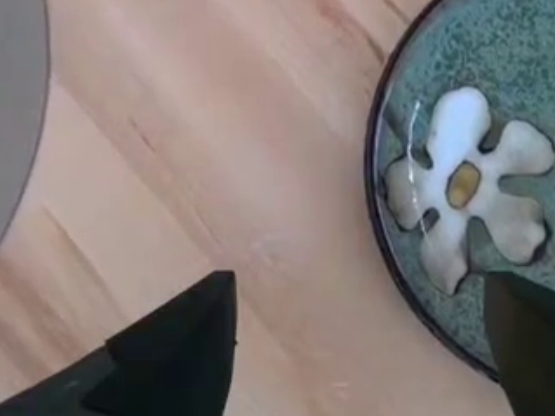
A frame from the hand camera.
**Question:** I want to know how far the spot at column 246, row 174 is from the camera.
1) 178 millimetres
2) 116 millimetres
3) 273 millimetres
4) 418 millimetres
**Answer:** 3

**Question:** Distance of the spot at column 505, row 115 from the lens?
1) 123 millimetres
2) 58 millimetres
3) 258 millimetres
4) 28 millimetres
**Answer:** 3

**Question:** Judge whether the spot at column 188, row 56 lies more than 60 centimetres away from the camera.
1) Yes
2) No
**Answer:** 2

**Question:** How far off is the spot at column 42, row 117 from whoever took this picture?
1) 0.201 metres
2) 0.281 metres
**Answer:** 2

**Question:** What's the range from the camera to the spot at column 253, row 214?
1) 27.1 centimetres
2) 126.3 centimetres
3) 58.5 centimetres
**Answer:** 1

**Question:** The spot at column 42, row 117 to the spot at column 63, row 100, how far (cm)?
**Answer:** 1.3 centimetres.

